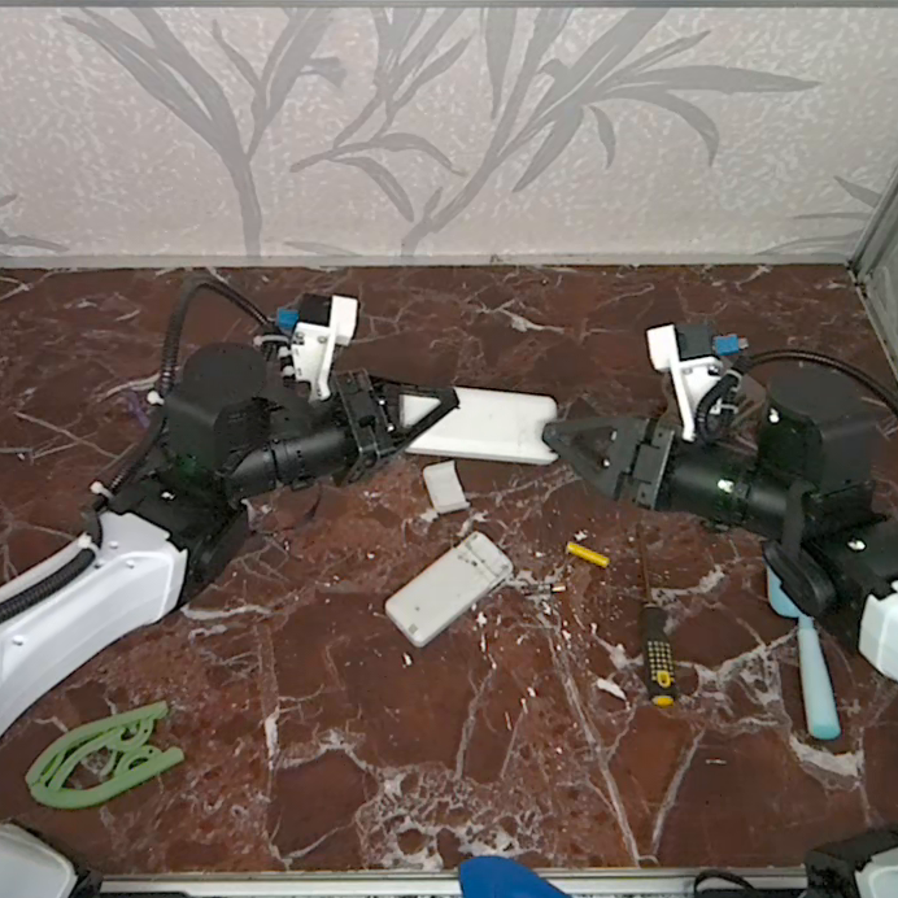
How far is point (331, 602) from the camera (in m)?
0.949
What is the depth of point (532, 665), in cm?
91.1
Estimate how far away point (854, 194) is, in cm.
121.7
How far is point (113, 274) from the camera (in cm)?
125.7
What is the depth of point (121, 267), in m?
1.261
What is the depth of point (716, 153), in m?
1.176
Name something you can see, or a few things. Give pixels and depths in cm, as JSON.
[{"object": "black yellow screwdriver", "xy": [658, 622], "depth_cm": 93.7}, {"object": "white battery cover", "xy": [444, 484], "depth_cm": 103.7}]
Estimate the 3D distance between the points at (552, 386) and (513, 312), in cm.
12.1
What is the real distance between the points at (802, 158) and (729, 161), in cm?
8.9
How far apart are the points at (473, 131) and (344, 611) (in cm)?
57.5
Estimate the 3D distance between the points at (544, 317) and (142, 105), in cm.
54.8
